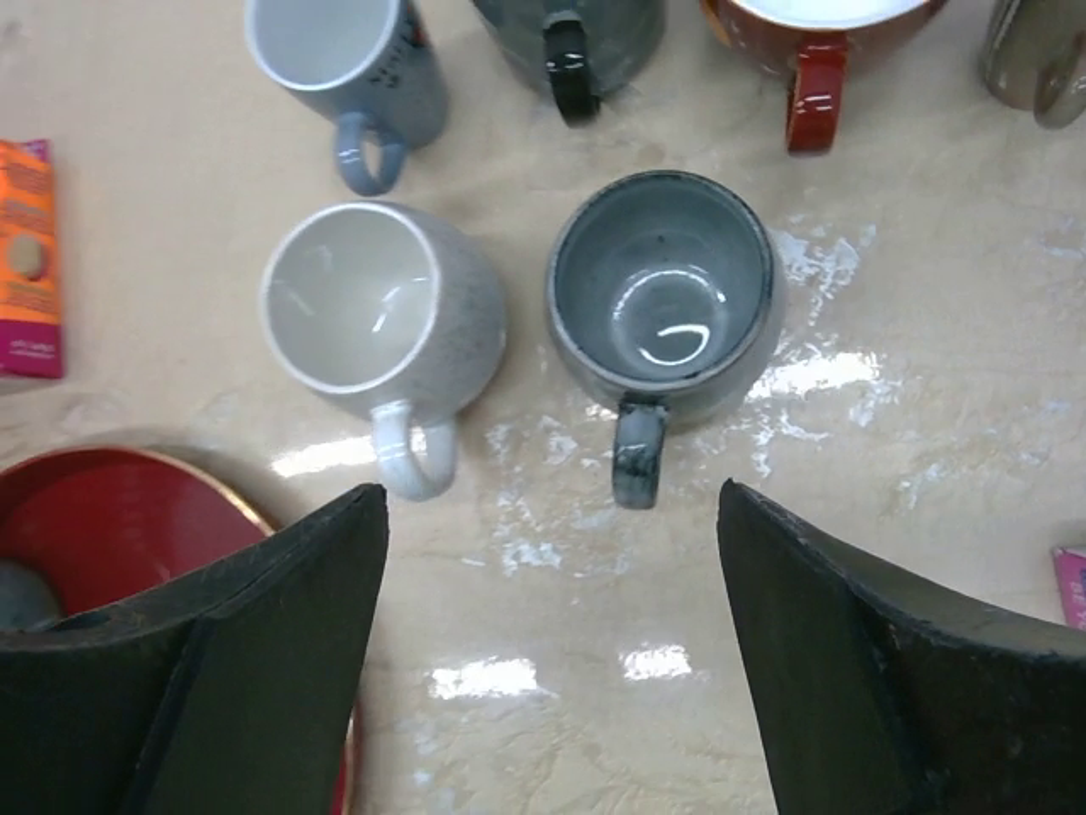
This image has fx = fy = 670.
### Which side of the white mug at (382, 306), left or right from the camera's view, is farther from the grey-blue mug at (666, 289) for a hand to reach in?
A. left B. right
A

### If a laser pointer's dot moved from the red-handled mug at (808, 43) to the white mug at (382, 306) on a screen displaying this picture, would it travel left or right?
A. right B. left
B

